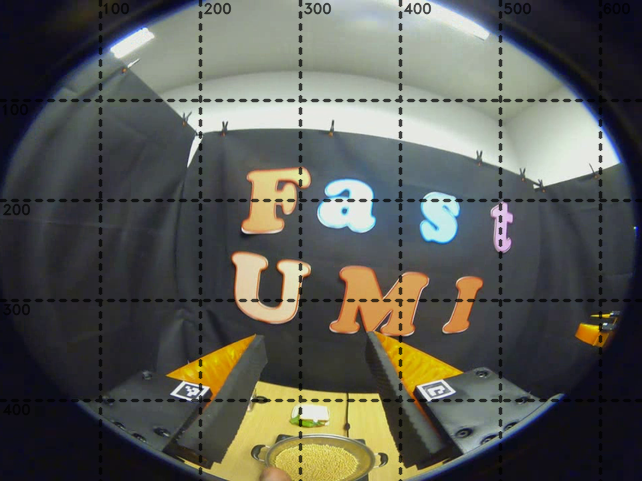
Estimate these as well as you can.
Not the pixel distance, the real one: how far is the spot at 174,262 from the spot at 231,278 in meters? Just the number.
0.245

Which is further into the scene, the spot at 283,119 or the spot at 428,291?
spot at 283,119

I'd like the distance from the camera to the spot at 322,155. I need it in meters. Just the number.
0.731

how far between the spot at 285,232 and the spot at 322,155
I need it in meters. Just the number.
0.350

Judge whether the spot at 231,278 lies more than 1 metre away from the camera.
no

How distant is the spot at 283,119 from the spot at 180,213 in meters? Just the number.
0.642

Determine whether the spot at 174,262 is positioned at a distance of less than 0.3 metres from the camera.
no

